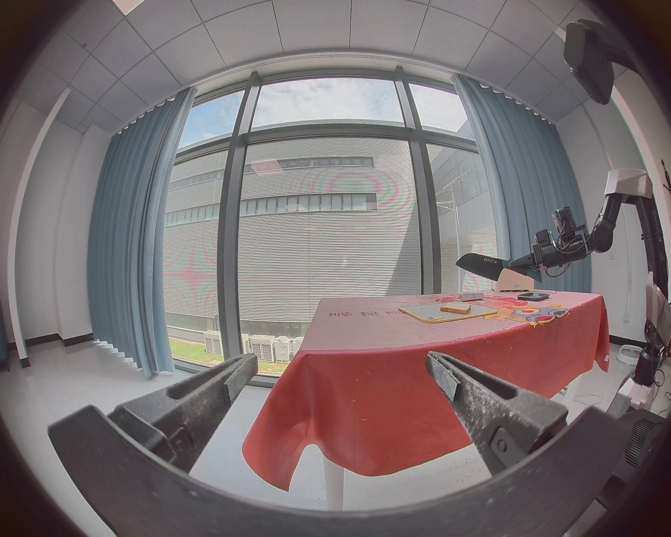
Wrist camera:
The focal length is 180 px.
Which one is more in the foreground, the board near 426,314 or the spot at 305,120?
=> the board near 426,314
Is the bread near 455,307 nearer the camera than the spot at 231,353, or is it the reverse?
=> the bread near 455,307
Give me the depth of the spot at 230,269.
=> about 4.0 feet
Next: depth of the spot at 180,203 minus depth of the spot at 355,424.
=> about 3.5 feet
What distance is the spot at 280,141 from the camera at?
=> about 4.3 feet
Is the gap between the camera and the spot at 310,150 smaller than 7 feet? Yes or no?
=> yes
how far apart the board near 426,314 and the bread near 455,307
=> about 0.3 feet
